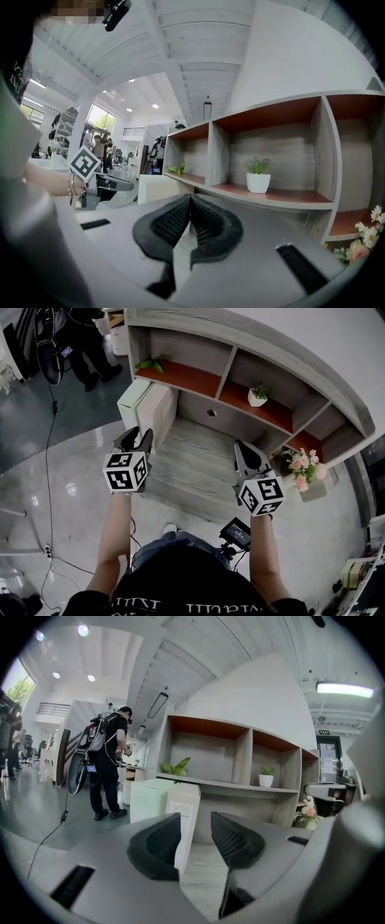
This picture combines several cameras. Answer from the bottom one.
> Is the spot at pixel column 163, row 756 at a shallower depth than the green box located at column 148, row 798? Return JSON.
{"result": false}
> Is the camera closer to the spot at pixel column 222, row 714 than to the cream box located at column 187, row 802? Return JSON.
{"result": false}
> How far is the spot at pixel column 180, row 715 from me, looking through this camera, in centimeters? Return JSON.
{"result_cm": 28.5}
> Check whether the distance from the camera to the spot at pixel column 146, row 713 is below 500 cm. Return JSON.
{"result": true}
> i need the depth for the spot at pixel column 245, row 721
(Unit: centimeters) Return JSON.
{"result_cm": 81.3}
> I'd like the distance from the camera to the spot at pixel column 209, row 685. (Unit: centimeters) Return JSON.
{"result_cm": 136.2}
